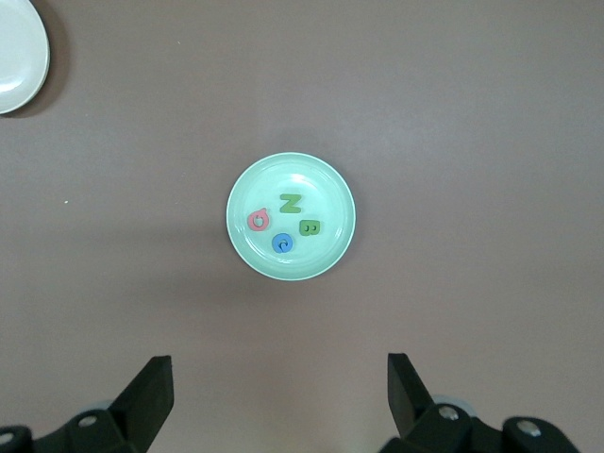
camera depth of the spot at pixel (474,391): 622 mm
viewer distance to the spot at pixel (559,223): 578 mm
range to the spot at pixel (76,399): 638 mm
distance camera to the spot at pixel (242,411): 635 mm
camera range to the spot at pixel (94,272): 605 mm
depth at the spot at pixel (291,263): 585 mm
